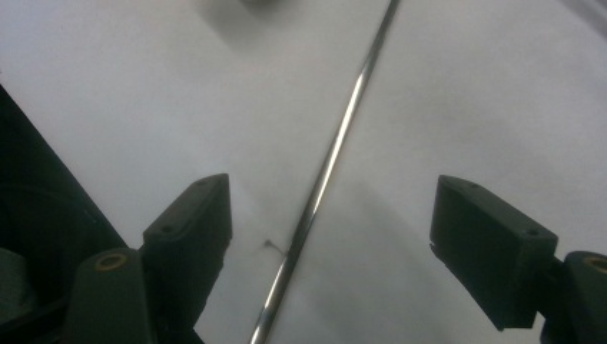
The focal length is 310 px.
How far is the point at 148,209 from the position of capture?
133 millimetres

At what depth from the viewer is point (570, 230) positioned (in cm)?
13.0

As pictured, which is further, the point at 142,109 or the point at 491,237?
the point at 142,109

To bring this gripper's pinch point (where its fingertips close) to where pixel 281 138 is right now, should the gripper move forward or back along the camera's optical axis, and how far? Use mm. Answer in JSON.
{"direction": "forward", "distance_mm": 25}

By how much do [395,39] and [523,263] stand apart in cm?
11.2

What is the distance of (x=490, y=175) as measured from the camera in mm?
134

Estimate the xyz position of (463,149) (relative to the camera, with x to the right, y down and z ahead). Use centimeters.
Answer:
(7.0, -1.0, 13.5)

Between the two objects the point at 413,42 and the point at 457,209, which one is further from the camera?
the point at 413,42

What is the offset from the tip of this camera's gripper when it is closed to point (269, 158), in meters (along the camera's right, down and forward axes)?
(-0.023, -0.013, 0.024)

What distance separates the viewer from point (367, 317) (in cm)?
12.6

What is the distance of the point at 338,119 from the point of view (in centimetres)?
13.8

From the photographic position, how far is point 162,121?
0.139 meters

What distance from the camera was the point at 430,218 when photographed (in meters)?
0.132

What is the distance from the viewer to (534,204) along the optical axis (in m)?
0.131

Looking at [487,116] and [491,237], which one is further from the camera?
[487,116]

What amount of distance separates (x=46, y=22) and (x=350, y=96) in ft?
0.485

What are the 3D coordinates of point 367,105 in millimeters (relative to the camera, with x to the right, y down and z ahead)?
(29, -30, 139)

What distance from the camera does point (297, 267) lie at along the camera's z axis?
5.09 inches

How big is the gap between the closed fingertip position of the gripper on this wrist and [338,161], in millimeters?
27

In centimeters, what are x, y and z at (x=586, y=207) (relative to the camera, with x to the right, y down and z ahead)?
(12.0, 1.5, 13.1)

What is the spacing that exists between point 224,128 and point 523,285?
0.387ft

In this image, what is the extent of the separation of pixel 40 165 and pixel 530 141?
0.281 m

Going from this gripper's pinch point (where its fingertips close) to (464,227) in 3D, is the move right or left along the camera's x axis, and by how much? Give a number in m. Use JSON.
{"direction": "right", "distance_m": 0.034}

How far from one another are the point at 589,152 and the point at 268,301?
0.497 feet

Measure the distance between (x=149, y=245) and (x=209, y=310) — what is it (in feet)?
0.245
